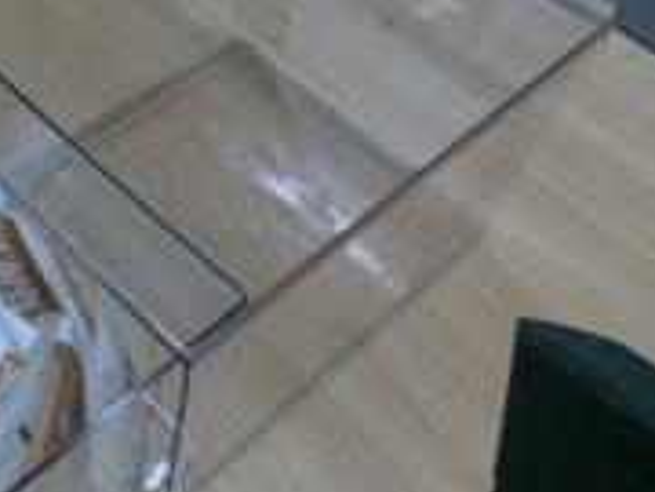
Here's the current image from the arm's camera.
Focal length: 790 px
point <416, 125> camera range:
14.5 in.
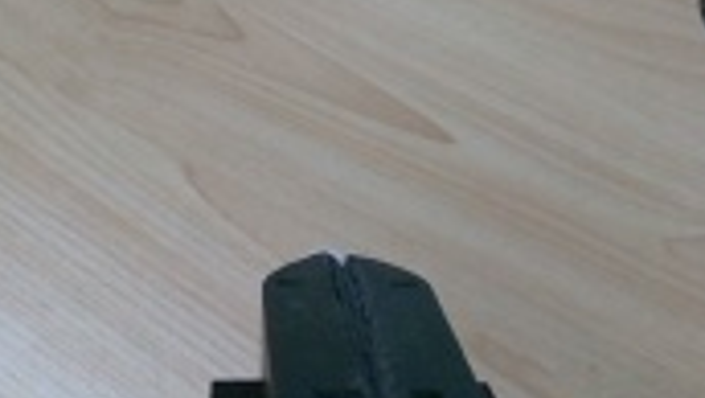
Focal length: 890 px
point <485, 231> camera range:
9.6 in.
